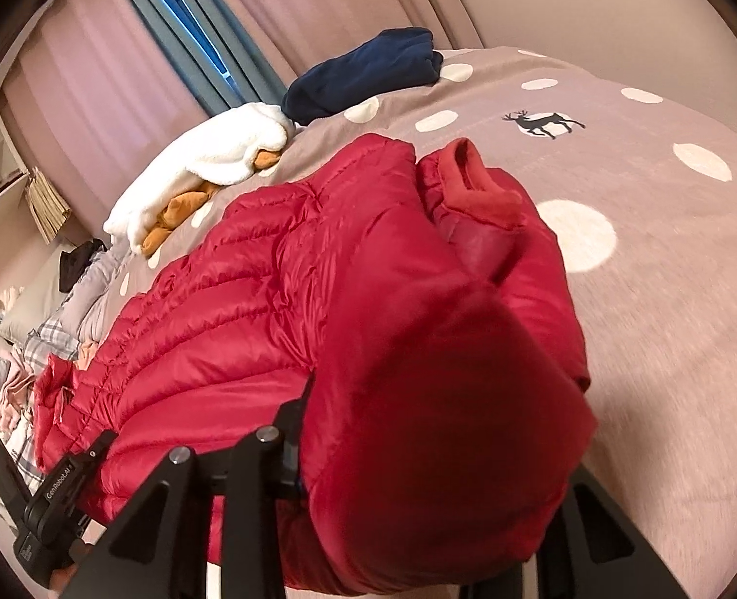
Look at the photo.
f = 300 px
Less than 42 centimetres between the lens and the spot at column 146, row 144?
no
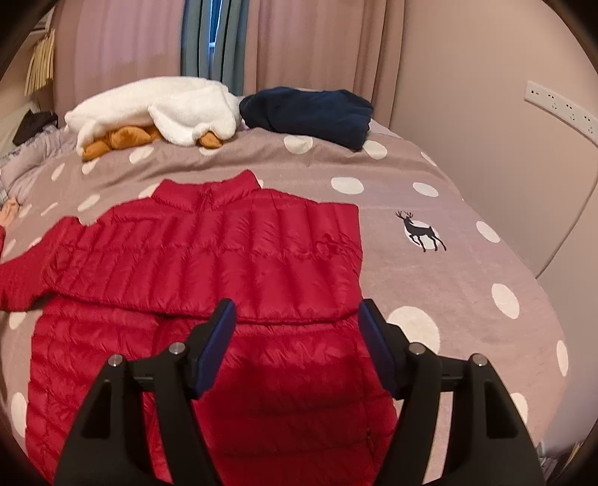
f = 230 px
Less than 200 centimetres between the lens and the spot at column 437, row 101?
yes
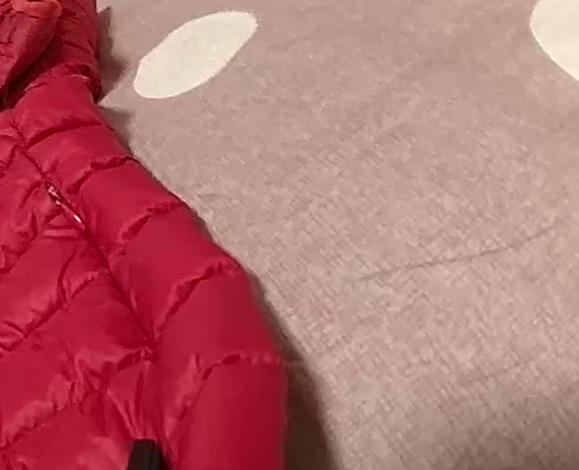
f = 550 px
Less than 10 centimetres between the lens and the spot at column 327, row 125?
no
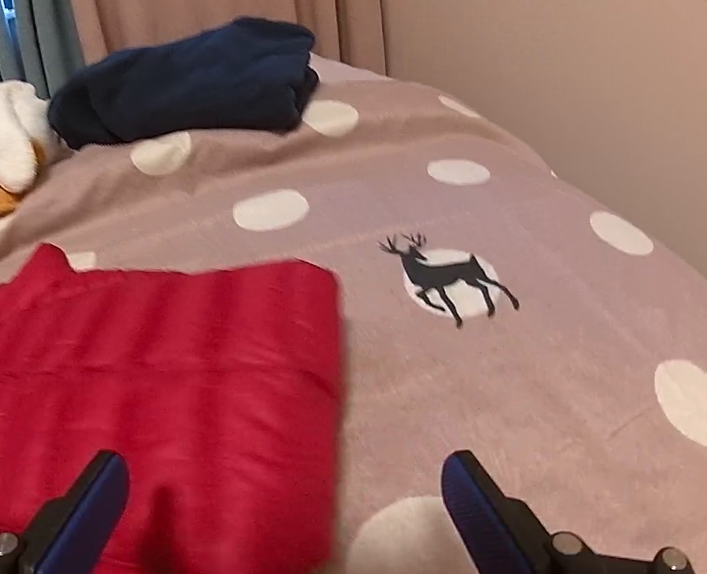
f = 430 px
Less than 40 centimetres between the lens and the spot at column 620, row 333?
yes
